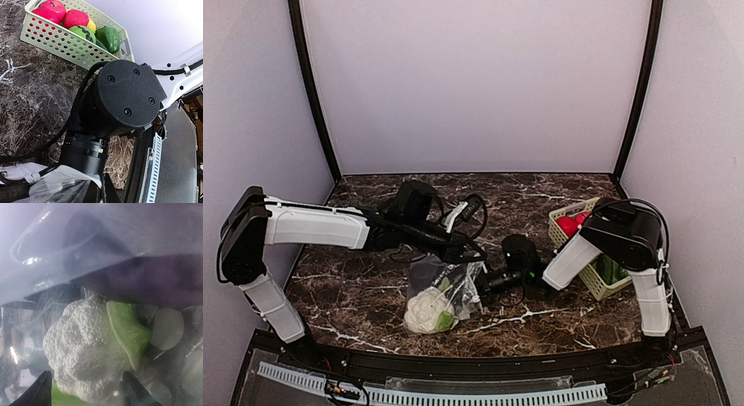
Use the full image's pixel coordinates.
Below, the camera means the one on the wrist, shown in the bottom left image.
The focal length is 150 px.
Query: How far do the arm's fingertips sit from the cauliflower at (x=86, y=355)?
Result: approximately 2.1 cm
